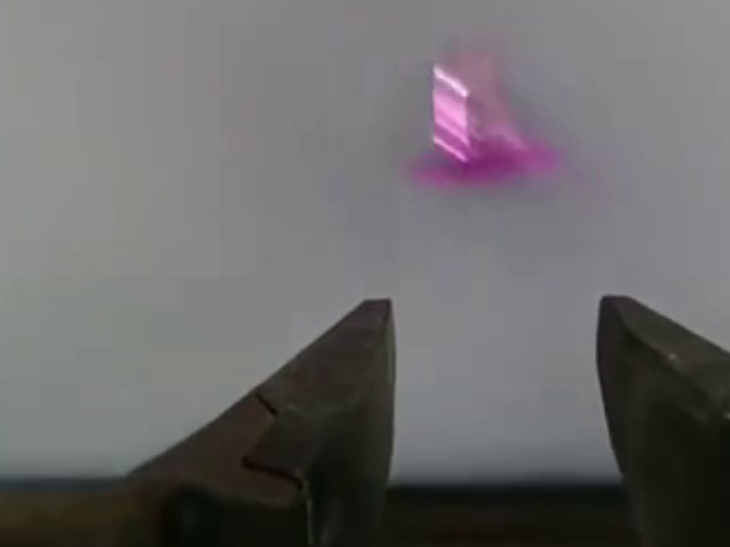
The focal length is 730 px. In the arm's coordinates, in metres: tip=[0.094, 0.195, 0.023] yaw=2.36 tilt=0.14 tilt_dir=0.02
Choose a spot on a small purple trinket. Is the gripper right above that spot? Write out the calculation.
Small purple trinket: pixel (482, 155)
Spot straight below the gripper: (502, 246)
Gap right in the image: about -0.003 m
Gap up in the image: about 0.018 m
Image right, in the arm's axes = (cos(yaw), sin(yaw)) = (cos(2.36), sin(2.36)) = (-0.710, 0.704)
Image up, in the arm's axes = (-sin(yaw), cos(yaw)) = (-0.704, -0.710)
Move = gap right * image right + gap up * image up = -0.003 * (-0.710, 0.704) + 0.018 * (-0.704, -0.710) = (-0.011, -0.015) m
Target = tip + move = (0.094, 0.195) + (-0.011, -0.015) = (0.083, 0.180) m
Distance to move = sqrt((-0.011)^2 + (-0.015)^2) = 0.019 m
Lined up (within 0.02 m)? 0.019 < 0.02, so yes
